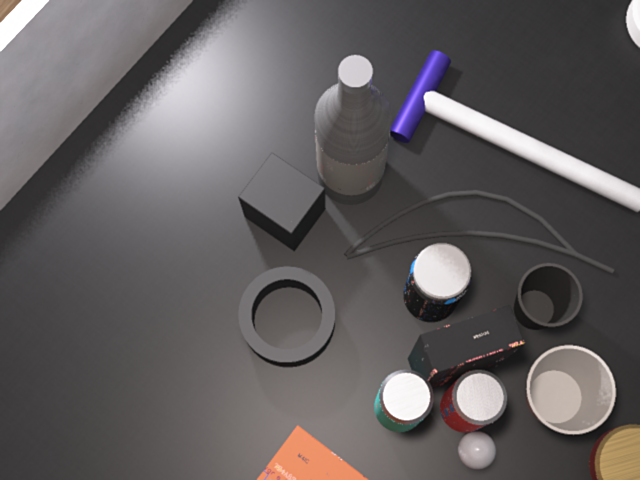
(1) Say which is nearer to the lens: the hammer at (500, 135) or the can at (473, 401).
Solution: The can
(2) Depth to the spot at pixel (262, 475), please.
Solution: 90.9 cm
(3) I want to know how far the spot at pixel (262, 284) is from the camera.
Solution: 114.6 cm
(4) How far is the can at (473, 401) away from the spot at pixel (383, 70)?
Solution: 42.7 cm
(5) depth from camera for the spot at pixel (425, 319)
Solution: 116.2 cm
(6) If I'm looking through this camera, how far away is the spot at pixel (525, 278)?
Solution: 110.6 cm
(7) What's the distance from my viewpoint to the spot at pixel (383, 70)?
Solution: 125.3 cm
